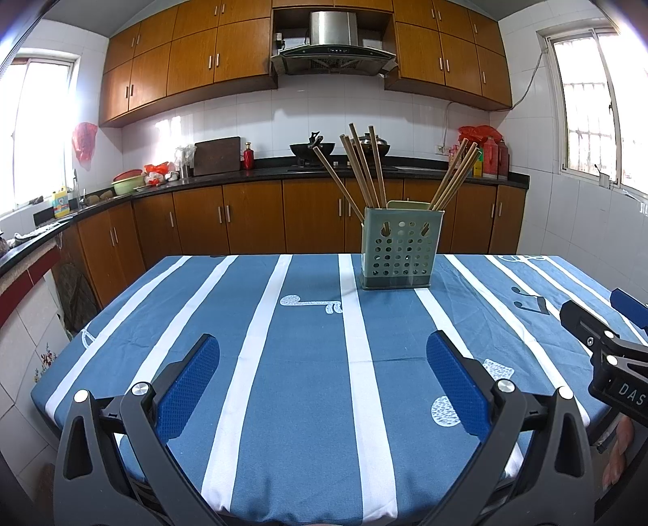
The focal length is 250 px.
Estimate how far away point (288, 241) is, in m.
1.591
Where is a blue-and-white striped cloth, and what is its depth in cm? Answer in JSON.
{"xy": [322, 417], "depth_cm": 20.4}
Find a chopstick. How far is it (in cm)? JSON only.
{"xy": [365, 172], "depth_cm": 33.9}
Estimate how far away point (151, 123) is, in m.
1.647
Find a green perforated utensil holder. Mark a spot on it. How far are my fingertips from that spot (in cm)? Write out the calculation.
Where the fingertips would meet: pixel (322, 327), depth ≈ 13.1 cm
Green perforated utensil holder: pixel (399, 236), depth ≈ 38.9 cm
Ahead = object depth - fingertip depth = 38.9 - 13.1 = 25.8 cm
Right of the fingertips ≈ 12.3 cm
Down from the fingertips ≈ -7.7 cm
Total distance = √(ahead² + right² + down²) = √(25.8² + 12.3² + (-7.7)²) = 29.6 cm
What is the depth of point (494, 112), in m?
1.663
